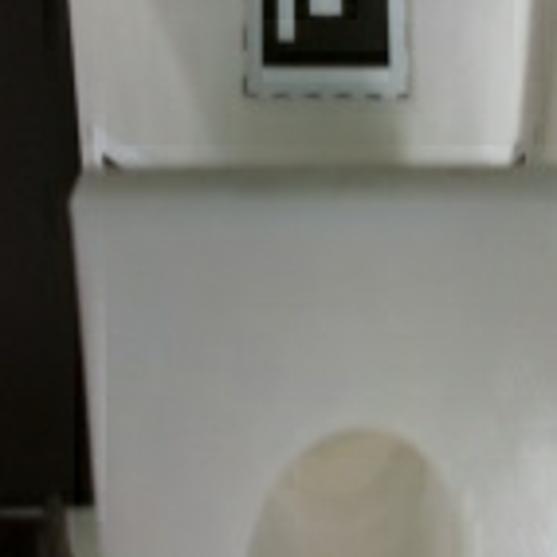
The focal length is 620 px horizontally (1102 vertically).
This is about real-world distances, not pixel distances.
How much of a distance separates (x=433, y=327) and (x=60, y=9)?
0.271 ft

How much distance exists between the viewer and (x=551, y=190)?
59 millimetres

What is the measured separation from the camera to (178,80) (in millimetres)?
100

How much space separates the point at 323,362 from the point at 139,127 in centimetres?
5.3

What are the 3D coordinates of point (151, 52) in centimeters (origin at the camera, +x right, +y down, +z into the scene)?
(-2.1, -2.1, 10.0)

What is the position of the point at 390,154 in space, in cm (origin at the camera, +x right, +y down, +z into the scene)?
(1.8, -1.1, 9.6)

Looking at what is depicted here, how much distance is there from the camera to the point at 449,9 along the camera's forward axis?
98 millimetres

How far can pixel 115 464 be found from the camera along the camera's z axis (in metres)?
0.07

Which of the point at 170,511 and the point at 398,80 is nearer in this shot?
the point at 170,511

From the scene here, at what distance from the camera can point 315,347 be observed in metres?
0.06

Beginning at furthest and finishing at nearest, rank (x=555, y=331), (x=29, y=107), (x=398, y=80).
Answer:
(x=29, y=107) > (x=398, y=80) > (x=555, y=331)

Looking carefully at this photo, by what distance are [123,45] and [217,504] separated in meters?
0.05

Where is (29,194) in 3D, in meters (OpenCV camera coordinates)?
(-0.049, -0.009, 0.124)

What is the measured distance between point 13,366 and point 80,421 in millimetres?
15

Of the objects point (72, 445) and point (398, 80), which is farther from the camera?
point (72, 445)

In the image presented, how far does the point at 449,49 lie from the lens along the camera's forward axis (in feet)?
0.32

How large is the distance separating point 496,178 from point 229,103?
0.160ft

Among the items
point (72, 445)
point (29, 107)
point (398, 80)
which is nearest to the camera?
point (398, 80)

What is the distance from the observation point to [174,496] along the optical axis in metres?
0.07

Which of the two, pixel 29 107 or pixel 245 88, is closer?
pixel 245 88

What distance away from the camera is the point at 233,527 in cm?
6.8

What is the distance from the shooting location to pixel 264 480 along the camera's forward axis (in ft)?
0.22

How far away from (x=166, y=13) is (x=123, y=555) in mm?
50
